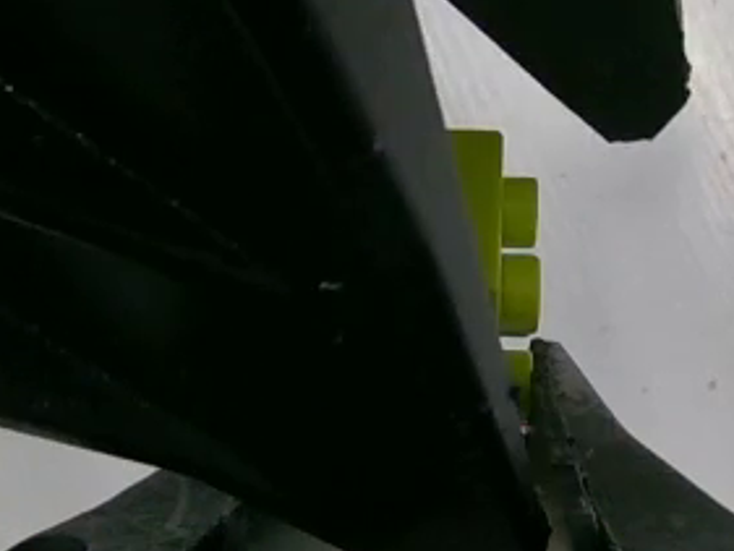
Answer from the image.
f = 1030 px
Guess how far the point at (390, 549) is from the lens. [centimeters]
It's about 9.0 centimeters away.
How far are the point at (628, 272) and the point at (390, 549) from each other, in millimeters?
About 274 millimeters.
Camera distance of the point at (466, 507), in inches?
The depth is 3.3 inches.
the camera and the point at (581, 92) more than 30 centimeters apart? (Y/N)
N.
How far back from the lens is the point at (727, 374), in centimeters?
Roughly 33.7 centimeters from the viewpoint.
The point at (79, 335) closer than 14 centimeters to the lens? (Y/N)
Y.
